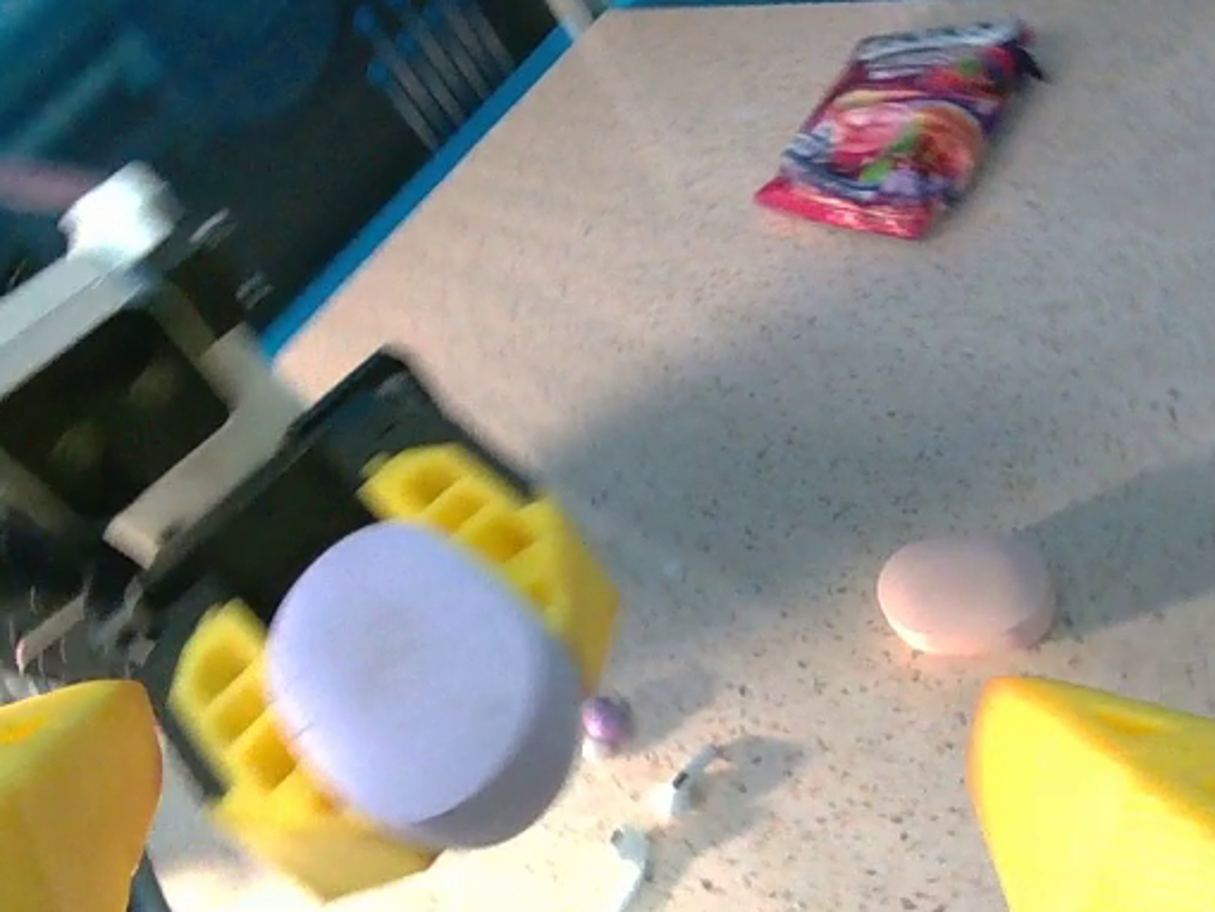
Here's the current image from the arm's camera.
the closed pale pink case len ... 6.0 centimeters.
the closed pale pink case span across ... 4.2 centimeters.
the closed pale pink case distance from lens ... 33.2 centimeters.
